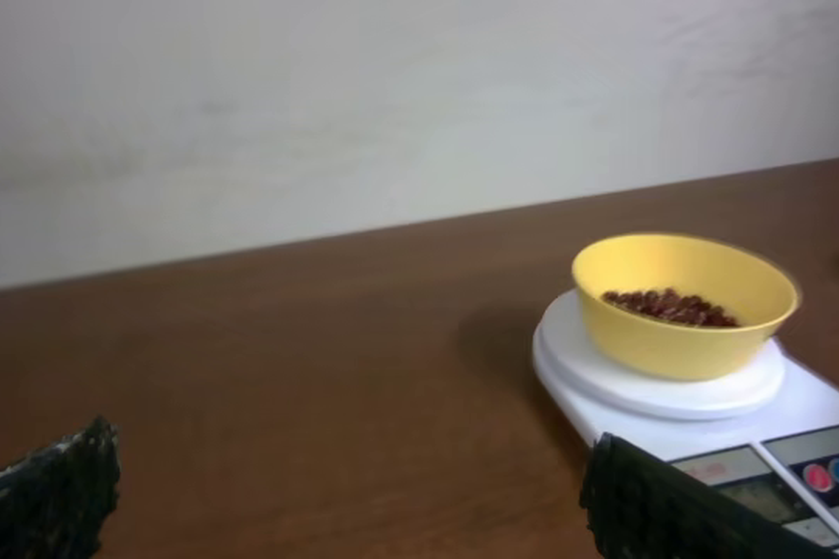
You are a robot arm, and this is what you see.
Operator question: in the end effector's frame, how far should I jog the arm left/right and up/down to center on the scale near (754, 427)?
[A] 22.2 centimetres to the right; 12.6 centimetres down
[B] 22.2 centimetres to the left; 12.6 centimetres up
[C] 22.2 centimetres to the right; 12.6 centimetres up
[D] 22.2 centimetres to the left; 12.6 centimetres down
A
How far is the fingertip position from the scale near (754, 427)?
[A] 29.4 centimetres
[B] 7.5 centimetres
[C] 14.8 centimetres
A
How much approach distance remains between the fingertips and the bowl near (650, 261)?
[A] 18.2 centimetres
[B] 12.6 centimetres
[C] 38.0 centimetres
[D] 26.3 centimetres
D
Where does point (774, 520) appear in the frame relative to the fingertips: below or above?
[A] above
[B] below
B
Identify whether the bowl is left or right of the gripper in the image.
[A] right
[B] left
A
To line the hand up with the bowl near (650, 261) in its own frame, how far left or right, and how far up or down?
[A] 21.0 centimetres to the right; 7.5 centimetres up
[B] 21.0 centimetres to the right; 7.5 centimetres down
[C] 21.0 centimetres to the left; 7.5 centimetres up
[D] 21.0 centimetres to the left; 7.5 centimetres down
B
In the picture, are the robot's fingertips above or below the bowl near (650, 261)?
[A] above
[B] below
B
